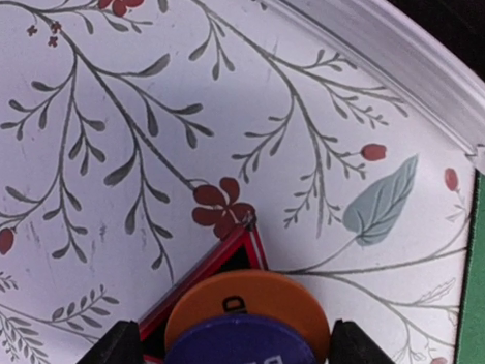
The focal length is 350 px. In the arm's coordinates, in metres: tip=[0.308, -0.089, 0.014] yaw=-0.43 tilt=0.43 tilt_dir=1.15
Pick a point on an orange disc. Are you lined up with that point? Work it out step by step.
Orange disc: pixel (254, 292)
Where the gripper would land: (236, 339)
Error right in the picture ≈ 0.004 m
Error up in the picture ≈ 0.017 m
Picture right, in the arm's axes = (cos(yaw), sin(yaw)) = (cos(-0.43), sin(-0.43)) = (0.909, -0.417)
Picture up, in the arm's axes = (-sin(yaw), cos(yaw)) = (0.417, 0.909)
Move = error right · picture right + error up · picture up = 0.004 · (0.909, -0.417) + 0.017 · (0.417, 0.909) = (0.011, 0.014) m
Goal = tip + move = (0.308, -0.089) + (0.011, 0.014) = (0.319, -0.075) m
Distance to move = √(0.011² + 0.014²) = 0.018 m
Lined up (within 0.02 m)? 0.018 < 0.02, so yes
